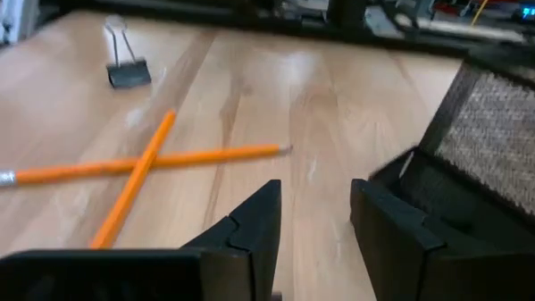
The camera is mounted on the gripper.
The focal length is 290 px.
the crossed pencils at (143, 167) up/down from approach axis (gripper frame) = Down: 2.3 cm.
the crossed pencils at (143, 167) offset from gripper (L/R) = Left: 10.0 cm.
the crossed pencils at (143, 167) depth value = 17.9 cm.
